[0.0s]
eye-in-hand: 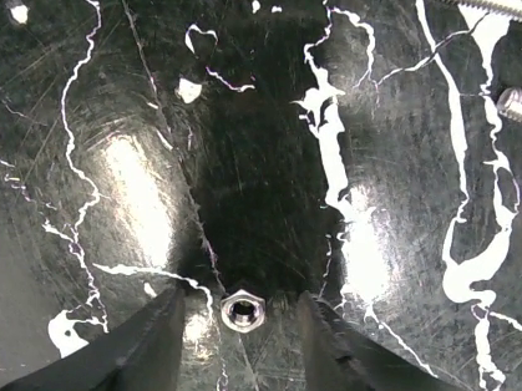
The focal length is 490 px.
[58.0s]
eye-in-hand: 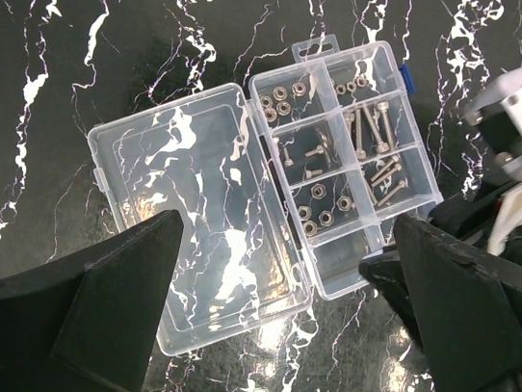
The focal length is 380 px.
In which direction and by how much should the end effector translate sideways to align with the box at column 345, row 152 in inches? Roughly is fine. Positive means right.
2
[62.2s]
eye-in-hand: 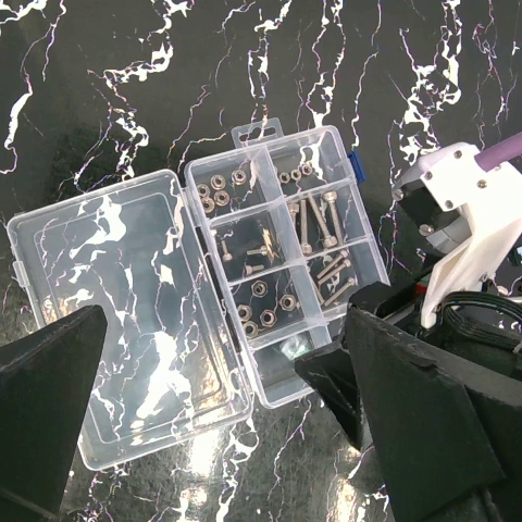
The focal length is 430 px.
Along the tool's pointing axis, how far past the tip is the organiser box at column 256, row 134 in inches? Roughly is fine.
10
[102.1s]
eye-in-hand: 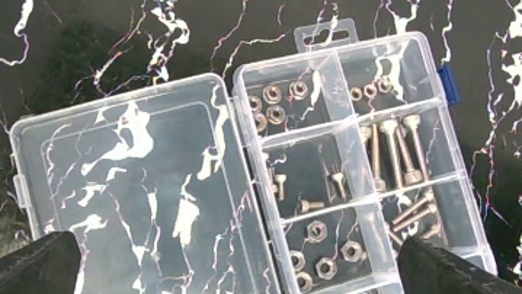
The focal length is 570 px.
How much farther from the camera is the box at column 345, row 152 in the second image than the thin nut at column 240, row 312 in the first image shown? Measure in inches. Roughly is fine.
7
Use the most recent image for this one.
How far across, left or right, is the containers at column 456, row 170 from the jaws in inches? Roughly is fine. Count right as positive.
5
